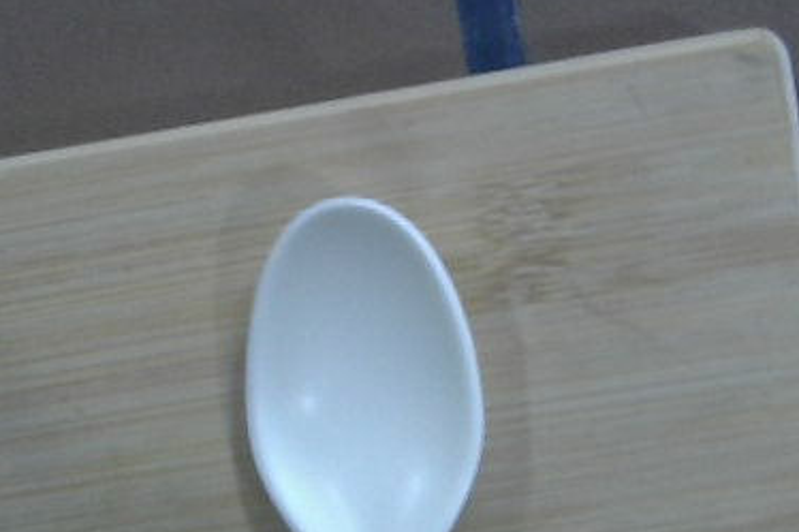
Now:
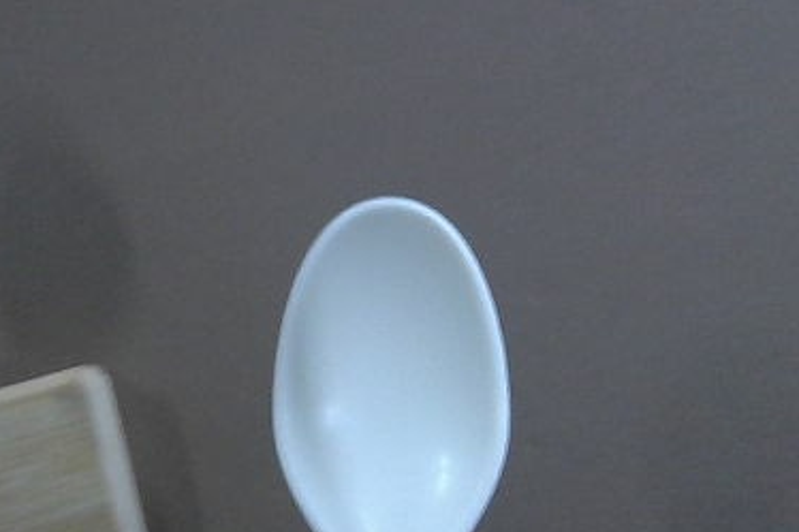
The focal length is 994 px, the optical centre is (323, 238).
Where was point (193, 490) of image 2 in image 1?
out of view
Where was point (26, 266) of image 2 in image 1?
out of view
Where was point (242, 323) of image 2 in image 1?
out of view
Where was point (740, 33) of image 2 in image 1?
out of view
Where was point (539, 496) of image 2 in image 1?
out of view
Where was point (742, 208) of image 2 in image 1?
out of view
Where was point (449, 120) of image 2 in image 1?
out of view
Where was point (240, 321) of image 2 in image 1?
out of view
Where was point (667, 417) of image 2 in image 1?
out of view
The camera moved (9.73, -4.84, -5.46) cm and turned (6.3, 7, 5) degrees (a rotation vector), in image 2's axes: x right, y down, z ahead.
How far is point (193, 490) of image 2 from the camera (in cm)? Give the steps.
Match in image 1: out of view, so can't triangulate
Depth by eye: about 22.6 cm
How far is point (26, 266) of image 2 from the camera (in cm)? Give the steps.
Match in image 1: out of view, so can't triangulate
Depth by eye: about 22.8 cm
